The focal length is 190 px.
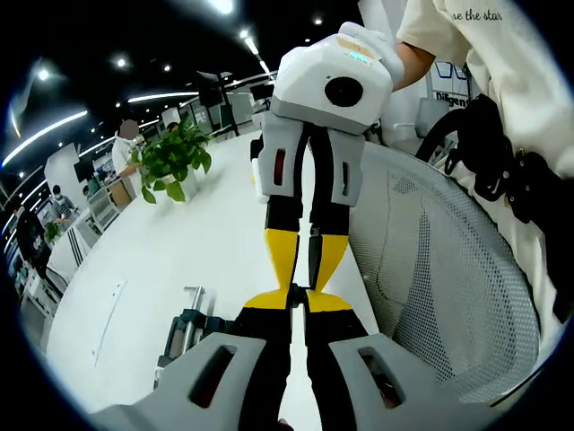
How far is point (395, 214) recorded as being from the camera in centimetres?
26.3

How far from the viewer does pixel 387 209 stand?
0.281 meters

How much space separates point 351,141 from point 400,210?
17.6 centimetres

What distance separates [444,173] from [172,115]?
6377 millimetres

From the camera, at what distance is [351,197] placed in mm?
135

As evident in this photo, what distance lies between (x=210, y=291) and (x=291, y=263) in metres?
0.258

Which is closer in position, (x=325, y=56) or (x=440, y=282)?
(x=325, y=56)

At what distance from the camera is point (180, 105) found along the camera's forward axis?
4.479 metres

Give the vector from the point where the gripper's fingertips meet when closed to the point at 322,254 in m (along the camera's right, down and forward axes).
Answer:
(0.016, -0.027, 0.011)

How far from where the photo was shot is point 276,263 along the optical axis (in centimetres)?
12.0

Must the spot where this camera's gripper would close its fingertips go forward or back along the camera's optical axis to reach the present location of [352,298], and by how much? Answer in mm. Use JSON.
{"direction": "forward", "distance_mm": 126}

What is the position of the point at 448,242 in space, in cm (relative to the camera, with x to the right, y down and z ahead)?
(18.5, 4.1, 16.7)

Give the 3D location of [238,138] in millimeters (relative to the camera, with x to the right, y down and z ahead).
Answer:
(-510, -642, 1611)

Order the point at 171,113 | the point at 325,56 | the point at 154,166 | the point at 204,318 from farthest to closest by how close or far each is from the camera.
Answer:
the point at 171,113, the point at 154,166, the point at 204,318, the point at 325,56

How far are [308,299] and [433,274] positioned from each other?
0.184m

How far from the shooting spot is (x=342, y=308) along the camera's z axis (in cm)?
8.3

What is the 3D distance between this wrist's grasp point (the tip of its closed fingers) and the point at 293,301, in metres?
0.005

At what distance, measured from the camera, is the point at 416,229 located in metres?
0.223

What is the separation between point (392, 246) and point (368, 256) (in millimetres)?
51

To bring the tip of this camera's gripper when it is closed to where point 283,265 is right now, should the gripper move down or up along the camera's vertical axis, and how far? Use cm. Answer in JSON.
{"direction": "up", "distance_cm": 2.1}

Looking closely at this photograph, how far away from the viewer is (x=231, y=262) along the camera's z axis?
352mm

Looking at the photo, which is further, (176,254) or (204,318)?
(176,254)

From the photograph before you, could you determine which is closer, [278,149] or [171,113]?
[278,149]

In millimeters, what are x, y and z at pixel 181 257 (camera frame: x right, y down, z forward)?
(-271, 118, 392)

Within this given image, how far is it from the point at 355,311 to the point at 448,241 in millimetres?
153

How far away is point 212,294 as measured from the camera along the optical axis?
29.0 centimetres

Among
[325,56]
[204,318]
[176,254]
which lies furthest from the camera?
[176,254]
